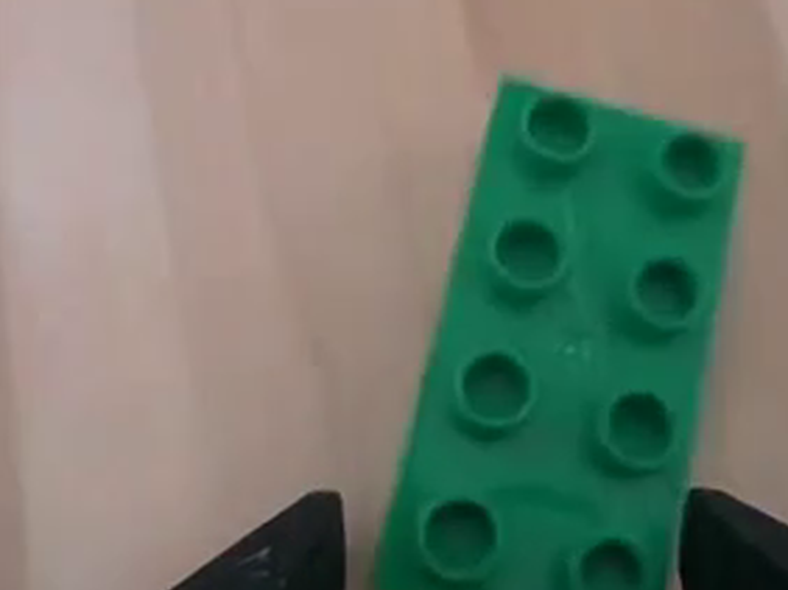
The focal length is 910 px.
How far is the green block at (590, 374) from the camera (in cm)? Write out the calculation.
Physical size ≈ 2.9 cm
Edges: (438, 336), (701, 402)
Size in pixels = √((701 − 438)² + (402 − 336)²) = 271 px
Distance from the camera = focal length × physical size ÷ size in pixels = 910 × 2.9 ÷ 271 = 9.7 cm
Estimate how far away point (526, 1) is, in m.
0.129
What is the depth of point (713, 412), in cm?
11.7
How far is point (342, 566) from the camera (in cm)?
10.1
